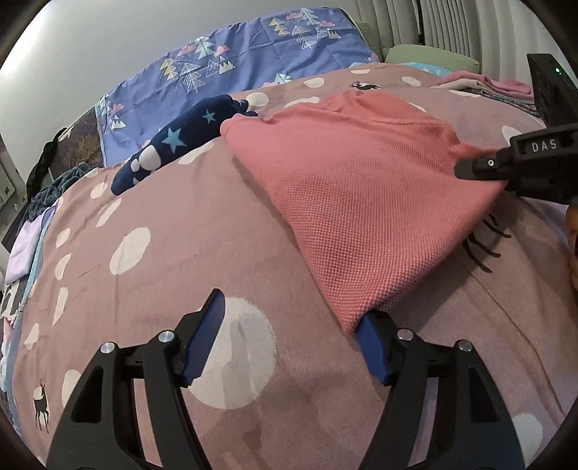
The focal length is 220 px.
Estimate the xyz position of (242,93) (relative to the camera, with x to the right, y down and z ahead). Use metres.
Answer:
(-0.146, -0.451, 0.596)

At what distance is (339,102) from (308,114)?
1.96 inches

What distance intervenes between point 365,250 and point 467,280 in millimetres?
77

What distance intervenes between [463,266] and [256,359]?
0.462ft

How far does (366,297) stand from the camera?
0.312ft

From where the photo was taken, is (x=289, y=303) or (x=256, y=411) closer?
(x=256, y=411)

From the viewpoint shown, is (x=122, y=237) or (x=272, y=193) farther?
(x=122, y=237)

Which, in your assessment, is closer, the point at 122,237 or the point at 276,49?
the point at 122,237

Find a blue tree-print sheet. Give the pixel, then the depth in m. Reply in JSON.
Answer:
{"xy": [235, 65], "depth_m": 0.793}

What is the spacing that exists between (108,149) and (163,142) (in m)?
0.712

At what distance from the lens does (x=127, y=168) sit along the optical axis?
41.3 cm

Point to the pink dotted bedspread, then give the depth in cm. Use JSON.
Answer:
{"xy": [181, 235], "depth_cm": 19.4}

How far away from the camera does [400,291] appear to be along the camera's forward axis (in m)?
0.093

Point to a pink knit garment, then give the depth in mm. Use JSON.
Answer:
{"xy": [361, 174], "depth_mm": 138}

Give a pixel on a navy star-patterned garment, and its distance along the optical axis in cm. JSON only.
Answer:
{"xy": [181, 134], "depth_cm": 38.1}

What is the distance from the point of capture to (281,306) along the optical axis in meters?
0.126

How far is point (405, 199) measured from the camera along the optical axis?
0.122m

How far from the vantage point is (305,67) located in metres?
0.832

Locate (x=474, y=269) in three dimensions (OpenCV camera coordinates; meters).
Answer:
(0.123, 0.023, 0.107)

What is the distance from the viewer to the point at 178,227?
203 millimetres

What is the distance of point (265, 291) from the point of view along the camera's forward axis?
0.444 ft
